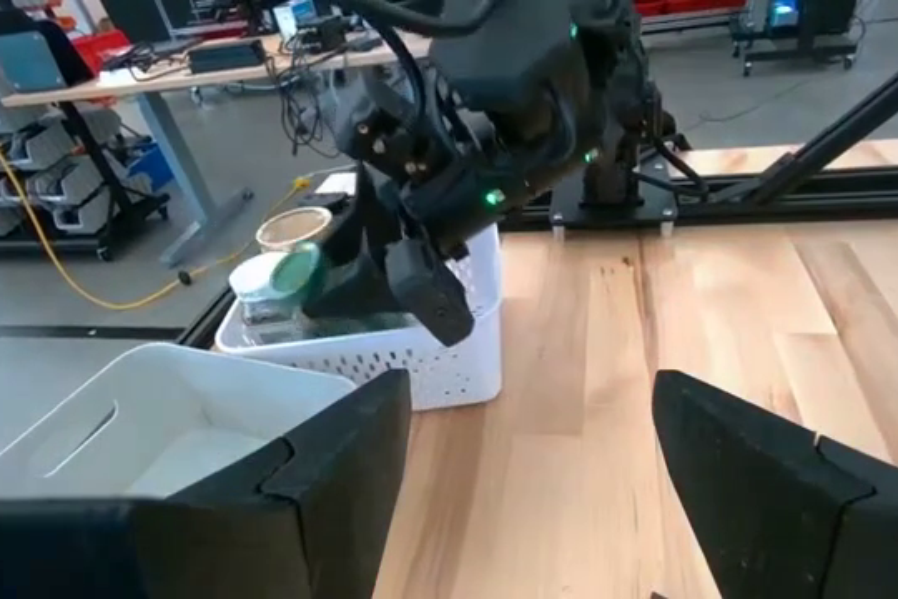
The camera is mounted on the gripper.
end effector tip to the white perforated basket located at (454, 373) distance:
25.7 centimetres
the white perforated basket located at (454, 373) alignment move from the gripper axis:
left: 3.2 centimetres and down: 11.2 centimetres
